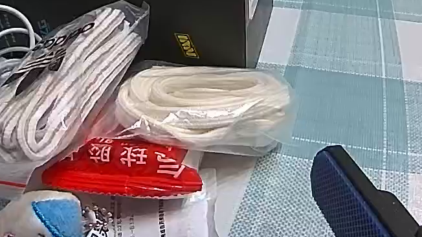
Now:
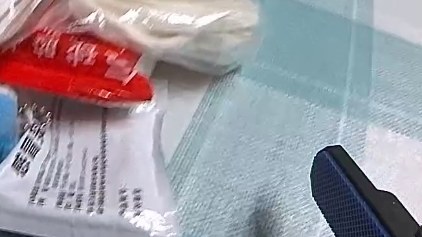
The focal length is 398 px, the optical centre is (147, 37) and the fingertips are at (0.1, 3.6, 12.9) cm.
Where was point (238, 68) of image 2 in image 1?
[278, 147]
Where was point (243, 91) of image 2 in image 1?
[286, 167]
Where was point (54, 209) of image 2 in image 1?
out of view
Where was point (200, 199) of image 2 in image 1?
out of view
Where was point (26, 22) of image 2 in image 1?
[79, 133]
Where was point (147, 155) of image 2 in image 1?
out of view
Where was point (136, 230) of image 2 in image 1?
out of view
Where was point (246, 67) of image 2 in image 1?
[285, 144]
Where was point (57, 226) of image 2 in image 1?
out of view
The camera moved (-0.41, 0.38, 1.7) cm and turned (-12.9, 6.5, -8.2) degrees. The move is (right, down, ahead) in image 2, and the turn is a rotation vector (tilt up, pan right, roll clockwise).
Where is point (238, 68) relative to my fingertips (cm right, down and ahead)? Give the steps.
Same point in image 1: (278, 147)
Lens distortion: too large to triangulate
Estimated depth ≈ 19.2 cm
Right of the camera = (x − centre x) × depth / focal length = (238 − 147) × 19.2 / 398 = 4.4 cm
Down from the camera = (y − centre y) × depth / focal length = (68 − 37) × 19.2 / 398 = 1.5 cm
From the fingertips = (right, down, depth) − fingertips = (4.4, 1.5, 19.2) − (0.1, 3.6, 12.9) = (4.3, -2.1, 6.3) cm
If I closed now, would that point be between the fingertips? no
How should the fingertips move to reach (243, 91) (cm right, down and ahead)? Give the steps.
Same point in image 1: (286, 167)
Lens distortion: too large to triangulate
Estimated depth ≈ 18.2 cm
Right of the camera = (x − centre x) × depth / focal length = (243 − 147) × 18.2 / 398 = 4.4 cm
Down from the camera = (y − centre y) × depth / focal length = (91 − 37) × 18.2 / 398 = 2.5 cm
From the fingertips = (right, down, depth) − fingertips = (4.4, 2.5, 18.2) − (0.1, 3.6, 12.9) = (4.3, -1.1, 5.3) cm
If I closed now, would that point be between the fingertips? no
